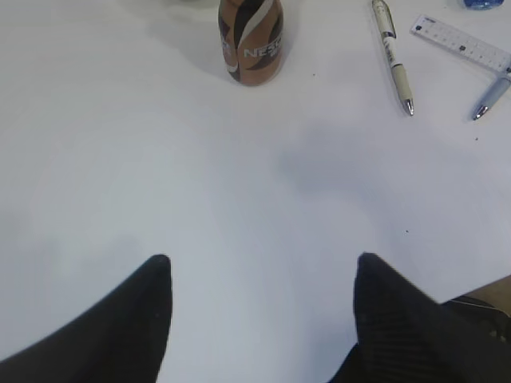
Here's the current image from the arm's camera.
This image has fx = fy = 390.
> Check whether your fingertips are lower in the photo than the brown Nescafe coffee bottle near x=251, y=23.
Yes
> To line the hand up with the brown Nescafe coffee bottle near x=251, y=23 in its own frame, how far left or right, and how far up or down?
Left: 0.8 centimeters / up: 7.5 centimeters
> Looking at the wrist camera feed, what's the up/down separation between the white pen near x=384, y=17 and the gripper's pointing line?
Up: 8.1 centimeters
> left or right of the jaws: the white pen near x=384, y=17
Right
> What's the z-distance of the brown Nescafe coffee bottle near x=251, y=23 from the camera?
30.9 centimeters
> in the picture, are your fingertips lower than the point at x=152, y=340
No
